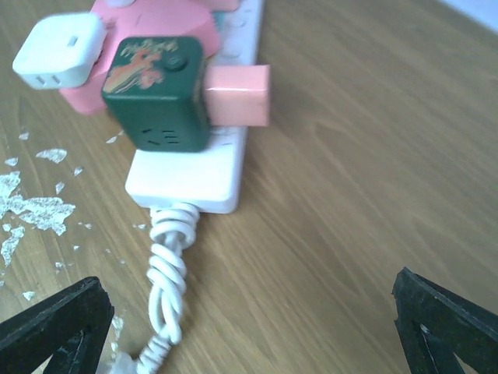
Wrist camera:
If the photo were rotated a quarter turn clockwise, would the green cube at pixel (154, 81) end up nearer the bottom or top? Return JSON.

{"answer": "top"}

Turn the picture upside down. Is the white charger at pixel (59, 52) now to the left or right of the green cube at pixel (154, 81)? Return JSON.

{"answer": "right"}

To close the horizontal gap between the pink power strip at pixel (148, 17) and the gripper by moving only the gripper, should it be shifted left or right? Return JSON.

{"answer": "left"}

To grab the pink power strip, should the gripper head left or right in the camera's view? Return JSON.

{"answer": "left"}

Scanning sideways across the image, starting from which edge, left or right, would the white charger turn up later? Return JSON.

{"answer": "right"}

